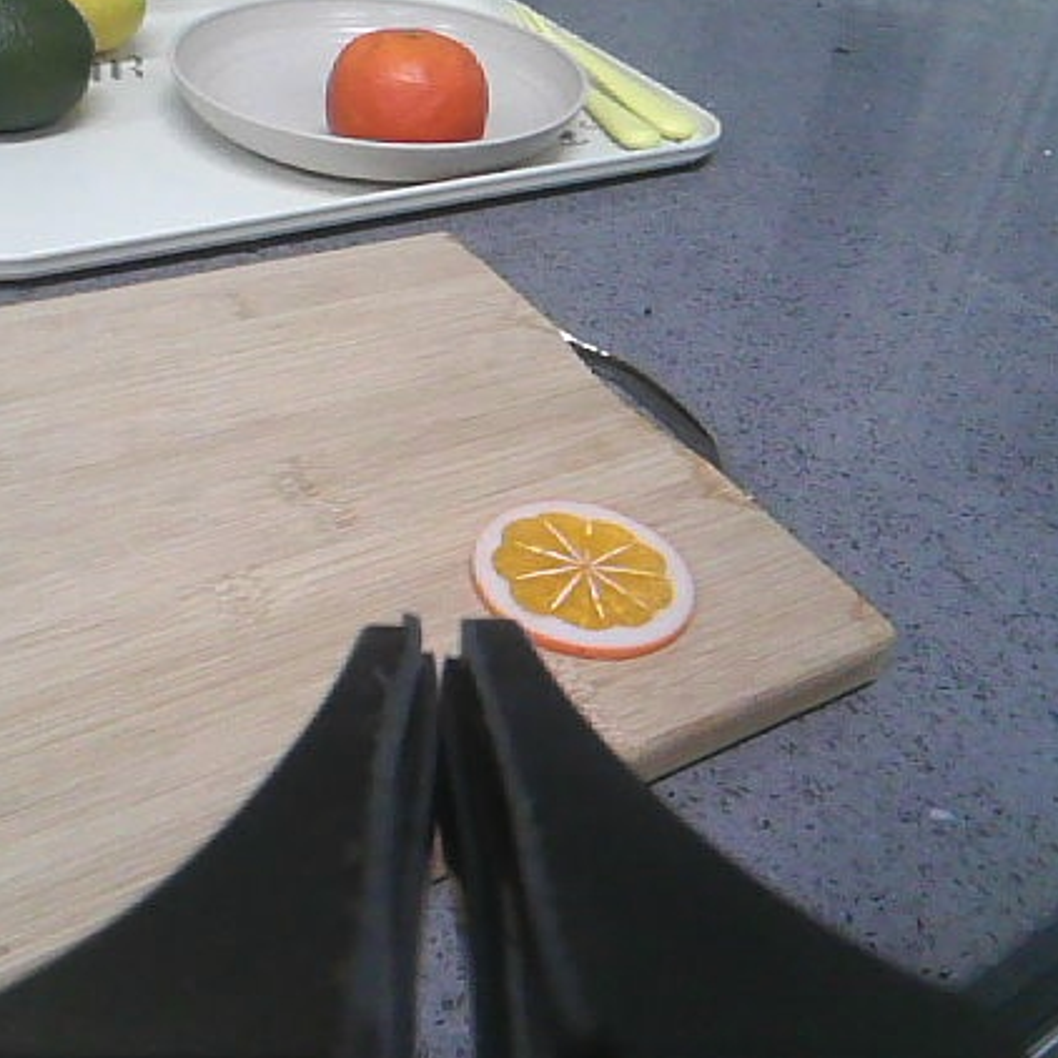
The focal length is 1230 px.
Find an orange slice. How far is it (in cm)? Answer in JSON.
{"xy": [590, 580], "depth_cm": 31.7}
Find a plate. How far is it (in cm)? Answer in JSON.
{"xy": [249, 66], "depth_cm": 63.5}
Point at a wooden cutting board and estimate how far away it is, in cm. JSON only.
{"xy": [3, 585], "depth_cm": 30.3}
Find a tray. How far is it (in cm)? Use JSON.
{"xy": [131, 184], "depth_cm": 51.9}
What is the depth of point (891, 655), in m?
0.335
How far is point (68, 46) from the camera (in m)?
0.522
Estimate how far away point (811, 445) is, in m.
0.413
